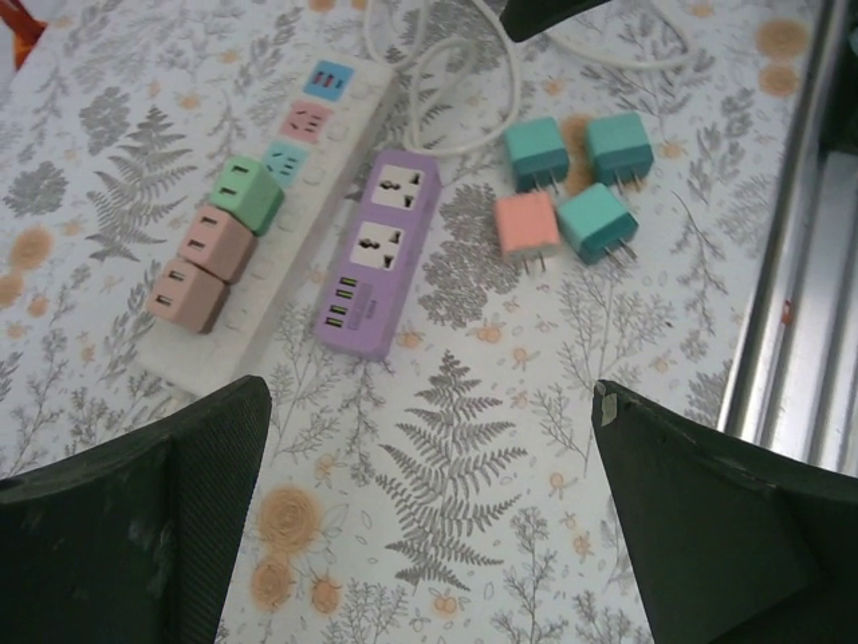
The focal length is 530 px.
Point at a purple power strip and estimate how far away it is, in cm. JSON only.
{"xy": [378, 247], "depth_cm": 38.8}
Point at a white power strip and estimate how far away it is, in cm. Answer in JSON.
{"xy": [306, 124], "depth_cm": 42.4}
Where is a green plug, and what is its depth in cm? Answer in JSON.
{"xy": [244, 195], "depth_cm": 36.0}
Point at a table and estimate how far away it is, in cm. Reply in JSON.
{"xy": [469, 538], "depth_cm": 34.9}
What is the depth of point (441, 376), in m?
0.38
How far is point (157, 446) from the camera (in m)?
0.09
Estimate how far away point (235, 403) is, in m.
0.12
